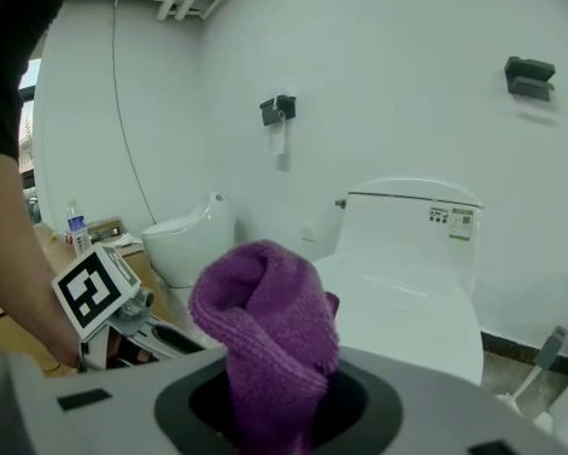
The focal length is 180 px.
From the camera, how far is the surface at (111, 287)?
12.0 centimeters
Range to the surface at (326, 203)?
92.7 centimeters
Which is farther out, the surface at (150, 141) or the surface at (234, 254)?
the surface at (150, 141)
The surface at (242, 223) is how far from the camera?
146.3 centimeters
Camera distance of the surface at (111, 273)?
12.4 centimeters
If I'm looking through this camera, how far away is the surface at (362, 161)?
75.7 centimeters
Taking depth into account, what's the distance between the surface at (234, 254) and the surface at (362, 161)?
83.0 centimeters
